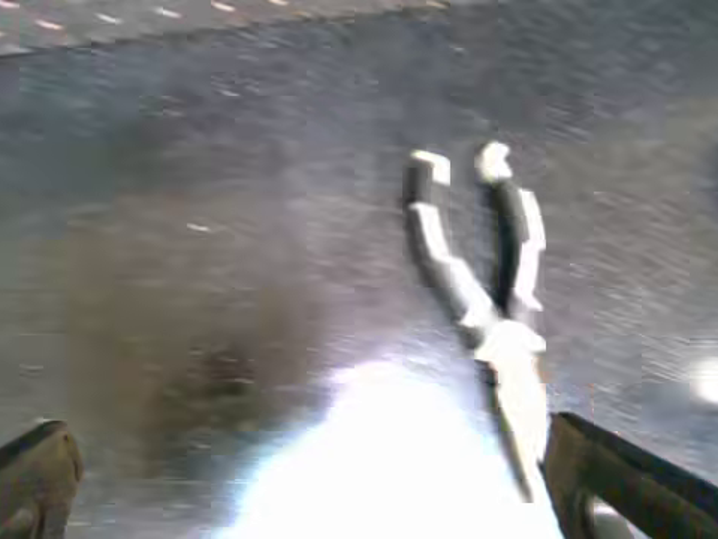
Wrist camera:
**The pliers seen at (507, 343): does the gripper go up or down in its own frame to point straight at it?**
Down

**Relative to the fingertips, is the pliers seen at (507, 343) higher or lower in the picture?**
Higher

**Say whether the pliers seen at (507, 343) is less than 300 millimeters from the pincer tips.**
Yes

